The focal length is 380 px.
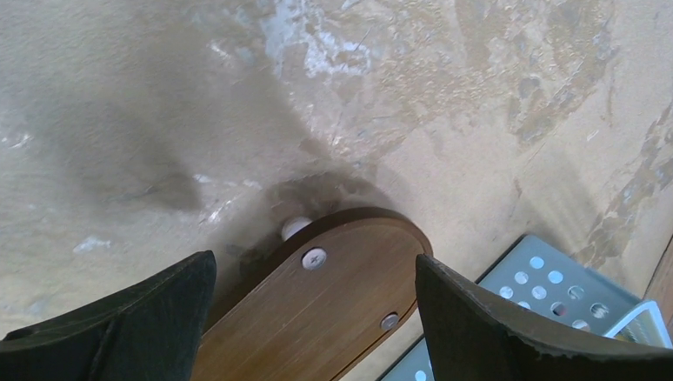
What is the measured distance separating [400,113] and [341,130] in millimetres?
31

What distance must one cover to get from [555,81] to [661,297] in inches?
16.10

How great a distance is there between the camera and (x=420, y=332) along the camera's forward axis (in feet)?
0.949

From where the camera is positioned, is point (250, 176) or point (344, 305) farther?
point (344, 305)

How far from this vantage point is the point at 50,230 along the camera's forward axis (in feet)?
0.463

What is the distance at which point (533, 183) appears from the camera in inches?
10.00

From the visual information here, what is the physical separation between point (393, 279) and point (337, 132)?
83 millimetres

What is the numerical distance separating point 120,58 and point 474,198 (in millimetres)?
200

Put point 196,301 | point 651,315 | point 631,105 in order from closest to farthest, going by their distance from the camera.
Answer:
point 196,301, point 651,315, point 631,105

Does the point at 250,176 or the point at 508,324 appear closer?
the point at 508,324

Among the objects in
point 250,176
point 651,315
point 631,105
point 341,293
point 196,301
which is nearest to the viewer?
point 196,301

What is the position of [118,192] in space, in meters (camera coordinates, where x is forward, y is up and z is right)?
(0.145, -0.001, -0.085)

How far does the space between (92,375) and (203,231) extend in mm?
101

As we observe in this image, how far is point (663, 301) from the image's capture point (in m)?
0.466

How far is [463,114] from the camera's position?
0.649 feet

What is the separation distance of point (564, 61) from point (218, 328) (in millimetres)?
228

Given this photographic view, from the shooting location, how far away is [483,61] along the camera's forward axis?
18.7 centimetres

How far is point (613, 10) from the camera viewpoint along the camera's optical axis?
206 mm

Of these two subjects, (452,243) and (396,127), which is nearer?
(396,127)

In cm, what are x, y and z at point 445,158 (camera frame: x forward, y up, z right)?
(20.8, 1.8, 6.0)

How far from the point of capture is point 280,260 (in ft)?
0.529

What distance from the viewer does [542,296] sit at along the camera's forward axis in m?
0.246

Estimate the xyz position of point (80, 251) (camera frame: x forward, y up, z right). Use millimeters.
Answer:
(150, -25, -104)
